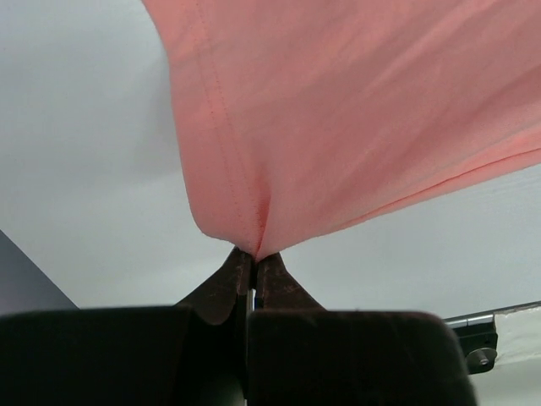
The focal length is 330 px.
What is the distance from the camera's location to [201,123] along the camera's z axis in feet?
0.618

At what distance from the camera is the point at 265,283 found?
0.300 ft

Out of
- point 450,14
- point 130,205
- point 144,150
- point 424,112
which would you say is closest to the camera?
point 450,14

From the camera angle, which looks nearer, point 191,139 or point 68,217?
point 191,139

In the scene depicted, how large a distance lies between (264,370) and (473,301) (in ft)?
1.040

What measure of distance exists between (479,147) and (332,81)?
93 millimetres

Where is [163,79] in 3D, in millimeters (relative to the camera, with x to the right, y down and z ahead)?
(-59, -68, 176)

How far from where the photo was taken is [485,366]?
1.111 ft

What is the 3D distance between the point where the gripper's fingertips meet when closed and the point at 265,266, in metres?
0.043

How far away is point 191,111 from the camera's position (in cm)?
18.5

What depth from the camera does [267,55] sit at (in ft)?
0.553

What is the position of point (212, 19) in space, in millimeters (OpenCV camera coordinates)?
(-30, -92, 160)

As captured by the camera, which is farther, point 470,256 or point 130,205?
point 470,256

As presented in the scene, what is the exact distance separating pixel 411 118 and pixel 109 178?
0.185 meters

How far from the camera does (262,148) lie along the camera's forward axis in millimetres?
191

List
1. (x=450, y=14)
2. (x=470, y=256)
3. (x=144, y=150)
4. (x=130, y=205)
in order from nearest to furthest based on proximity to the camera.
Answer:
(x=450, y=14)
(x=144, y=150)
(x=130, y=205)
(x=470, y=256)

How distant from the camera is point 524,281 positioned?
10.65 inches

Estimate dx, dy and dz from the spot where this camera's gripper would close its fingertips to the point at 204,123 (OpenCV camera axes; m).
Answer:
(-0.033, -0.064, 0.038)

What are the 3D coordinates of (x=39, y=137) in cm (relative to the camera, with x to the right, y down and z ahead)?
(-13.8, -4.1, 19.3)

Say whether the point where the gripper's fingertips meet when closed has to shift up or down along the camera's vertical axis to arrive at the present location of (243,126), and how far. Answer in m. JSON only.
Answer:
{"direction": "up", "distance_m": 0.062}

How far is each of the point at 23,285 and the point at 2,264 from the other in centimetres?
2.2

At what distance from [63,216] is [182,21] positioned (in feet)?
0.505

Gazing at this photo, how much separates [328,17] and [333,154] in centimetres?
6.9

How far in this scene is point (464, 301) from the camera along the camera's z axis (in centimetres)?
28.4

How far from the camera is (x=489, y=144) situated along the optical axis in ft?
0.611

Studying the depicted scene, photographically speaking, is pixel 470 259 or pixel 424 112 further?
pixel 470 259

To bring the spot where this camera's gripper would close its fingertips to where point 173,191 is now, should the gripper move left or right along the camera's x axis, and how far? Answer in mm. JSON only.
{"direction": "left", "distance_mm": 59}
